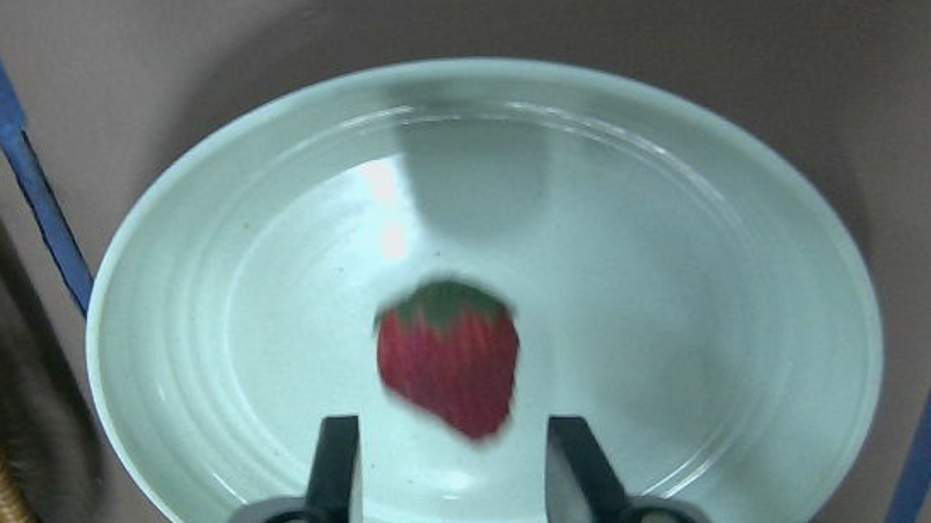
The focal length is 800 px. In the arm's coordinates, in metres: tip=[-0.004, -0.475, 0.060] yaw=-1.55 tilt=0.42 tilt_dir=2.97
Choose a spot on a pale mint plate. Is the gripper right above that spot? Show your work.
Pale mint plate: pixel (689, 293)
Spot straight below the gripper: (463, 298)
Gap right in the image ≈ 0.055 m
Gap up in the image ≈ 0.003 m
Image right, in the arm's axes = (cos(yaw), sin(yaw)) = (cos(-1.55), sin(-1.55)) = (0.021, -1.000)
Image up, in the arm's axes = (-sin(yaw), cos(yaw)) = (1.000, 0.021)
Move = gap right * image right + gap up * image up = 0.055 * (0.021, -1.000) + 0.003 * (1.000, 0.021) = (0.004, -0.055) m
Goal = tip + move = (-0.004, -0.475) + (0.004, -0.055) = (0.000, -0.530) m
Length of the move = sqrt(0.004^2 + (-0.055)^2) = 0.055 m
Lined up (within 0.02 m)? 0.055 >= 0.02, so no
